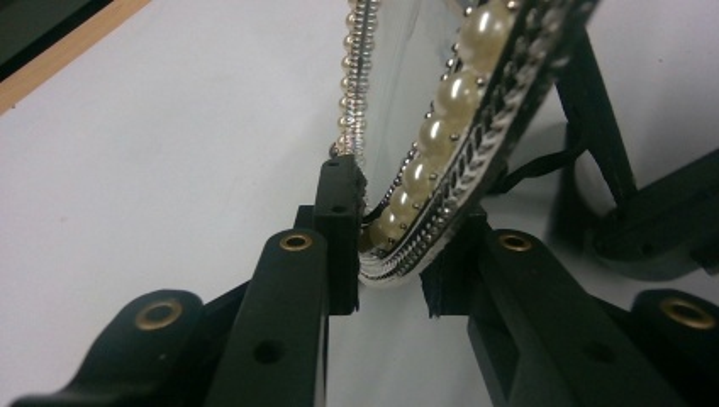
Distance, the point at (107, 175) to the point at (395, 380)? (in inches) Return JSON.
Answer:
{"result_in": 7.4}
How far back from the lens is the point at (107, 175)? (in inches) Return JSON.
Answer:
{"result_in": 8.0}
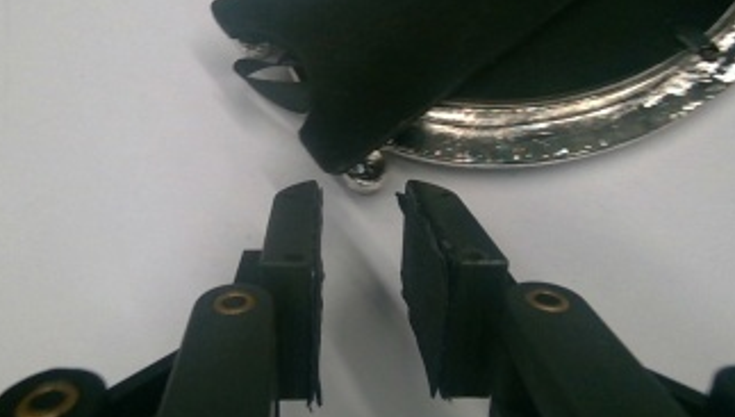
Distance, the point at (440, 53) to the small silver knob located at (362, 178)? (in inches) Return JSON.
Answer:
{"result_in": 1.5}
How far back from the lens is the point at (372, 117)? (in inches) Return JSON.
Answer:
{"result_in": 4.7}
